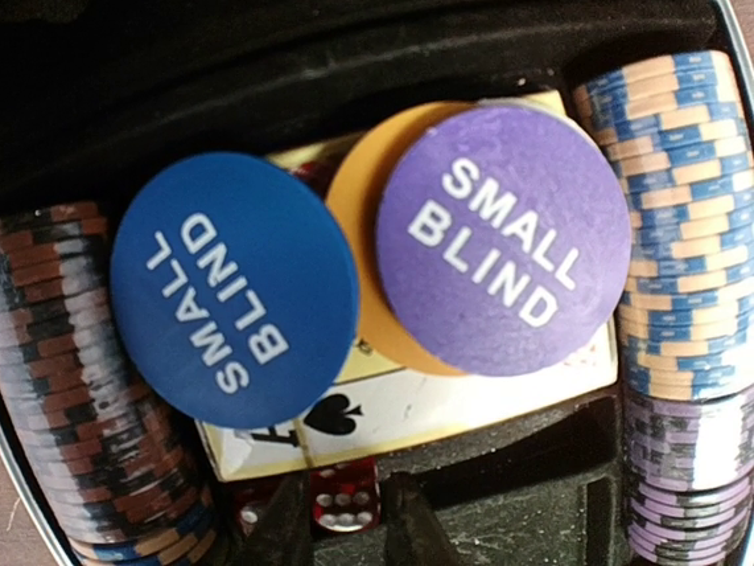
Question: What's the sideways correction so the jaws line up with the purple chip at (503, 225)?
[1] right 2.5 cm [2] left 2.5 cm
Answer: 1

Question: Determine how far the end effector tips are from the red die at (345, 489). I need it in cm.
Answer: 0.2 cm

Question: how far away is the purple chip at (503, 225) from the camera in this shot
[1] 4.0 cm [2] 7.0 cm
Answer: 2

Question: Up or down from the gripper's aim in the wrist cam: how far to the purple chip at (503, 225)?
[1] down 6.3 cm [2] up 6.3 cm
Answer: 2

